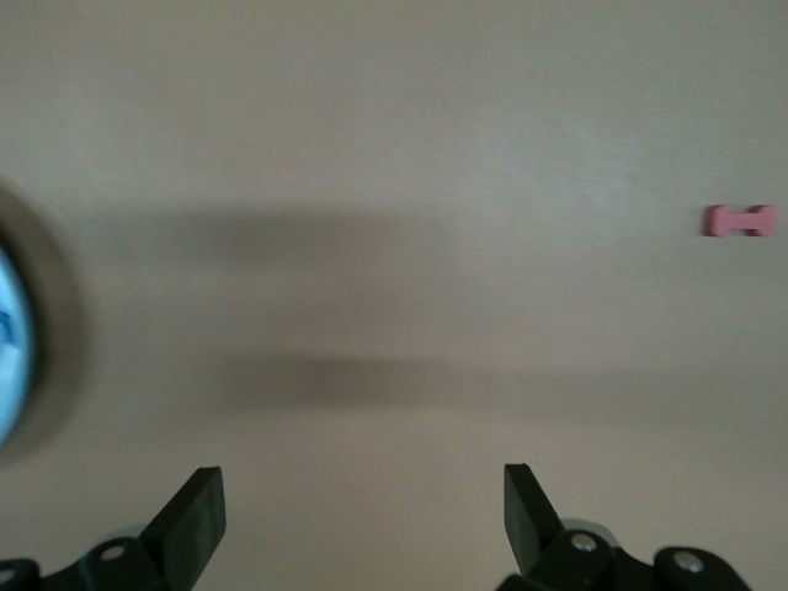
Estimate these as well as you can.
Operator: Where's the blue plate located at column 17, row 337 relative to the claw, left or right?
Robot: Left
Operator: How far past the fingertips, in the pointing direction, is the blue plate located at column 17, row 337? No need to be exact.
Robot: 10 cm
